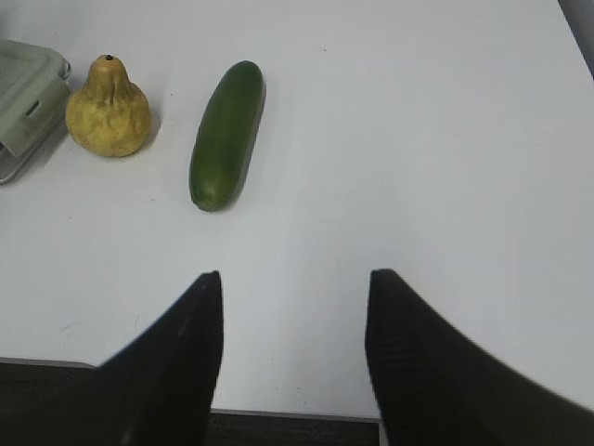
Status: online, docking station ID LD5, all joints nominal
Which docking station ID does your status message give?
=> LD5
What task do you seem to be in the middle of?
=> Probably picking up produce from a table
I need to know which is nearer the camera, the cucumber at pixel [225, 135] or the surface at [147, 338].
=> the surface at [147, 338]
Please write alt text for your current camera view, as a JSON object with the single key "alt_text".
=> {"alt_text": "A green cucumber and a yellow pear-shaped fruit on a white table, with a greyish container at the left edge and two dark gripper fingers in the foreground."}
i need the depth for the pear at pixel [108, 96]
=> The depth is 0.399 m.
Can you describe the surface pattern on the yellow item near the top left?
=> Its yellow skin is mottled with brownish speckles and blotches.
